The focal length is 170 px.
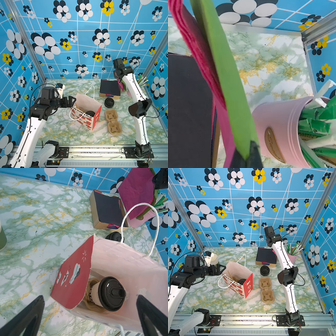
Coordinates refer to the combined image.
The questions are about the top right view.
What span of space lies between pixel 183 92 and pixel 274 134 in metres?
0.163

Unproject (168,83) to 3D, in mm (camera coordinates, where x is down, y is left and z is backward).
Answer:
(-2, 135, -277)

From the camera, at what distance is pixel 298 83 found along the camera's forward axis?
47.2 centimetres

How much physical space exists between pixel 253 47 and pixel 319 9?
0.190 m

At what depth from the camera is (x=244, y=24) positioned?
448 mm

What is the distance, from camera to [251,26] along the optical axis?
463 millimetres

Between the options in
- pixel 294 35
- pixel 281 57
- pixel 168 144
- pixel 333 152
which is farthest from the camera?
pixel 294 35

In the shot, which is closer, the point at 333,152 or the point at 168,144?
the point at 333,152

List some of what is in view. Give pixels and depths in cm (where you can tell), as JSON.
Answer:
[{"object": "pink napkin", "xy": [186, 17]}, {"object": "green napkin", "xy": [215, 52], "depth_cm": 8.3}]

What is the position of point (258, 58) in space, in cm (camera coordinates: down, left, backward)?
(-6.2, -1.7, -42.9)

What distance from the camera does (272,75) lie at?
17.28 inches

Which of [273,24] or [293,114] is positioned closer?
[293,114]

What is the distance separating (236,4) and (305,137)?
275mm

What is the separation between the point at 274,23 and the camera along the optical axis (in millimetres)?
463

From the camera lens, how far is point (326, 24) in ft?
1.534

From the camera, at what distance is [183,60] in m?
0.290

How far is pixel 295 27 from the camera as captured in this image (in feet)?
1.652

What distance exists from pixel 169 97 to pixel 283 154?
0.648ft
